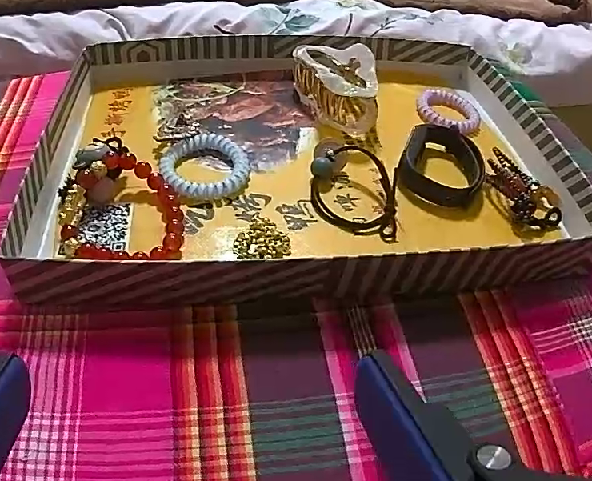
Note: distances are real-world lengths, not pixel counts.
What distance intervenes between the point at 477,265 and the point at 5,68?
0.64 meters

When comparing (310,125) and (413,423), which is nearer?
(413,423)

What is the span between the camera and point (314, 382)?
0.20 metres

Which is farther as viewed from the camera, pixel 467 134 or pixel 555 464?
pixel 467 134

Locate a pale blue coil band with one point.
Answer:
(205,162)

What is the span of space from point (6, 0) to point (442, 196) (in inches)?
26.59

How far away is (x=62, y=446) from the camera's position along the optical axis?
0.548 ft

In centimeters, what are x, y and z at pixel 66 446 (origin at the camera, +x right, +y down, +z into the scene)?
(-8.7, 8.4, 16.7)

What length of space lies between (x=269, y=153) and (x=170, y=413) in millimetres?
173

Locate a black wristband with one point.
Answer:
(437, 166)

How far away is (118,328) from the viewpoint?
21.0 cm

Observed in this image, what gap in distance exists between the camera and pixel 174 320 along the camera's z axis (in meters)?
0.22

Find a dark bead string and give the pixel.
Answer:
(521, 190)

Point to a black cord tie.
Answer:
[352,188]

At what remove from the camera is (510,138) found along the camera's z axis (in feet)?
1.14

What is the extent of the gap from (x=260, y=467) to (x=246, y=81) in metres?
0.29

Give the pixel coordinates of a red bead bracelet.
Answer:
[157, 208]

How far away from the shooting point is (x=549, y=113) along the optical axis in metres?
0.39

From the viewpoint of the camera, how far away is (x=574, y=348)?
0.23 m

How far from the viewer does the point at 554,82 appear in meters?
0.70

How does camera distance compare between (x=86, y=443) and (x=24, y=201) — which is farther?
(x=24, y=201)

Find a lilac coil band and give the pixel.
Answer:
[450, 110]

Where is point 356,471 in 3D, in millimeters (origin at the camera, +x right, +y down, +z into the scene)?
(27, 89, 177)
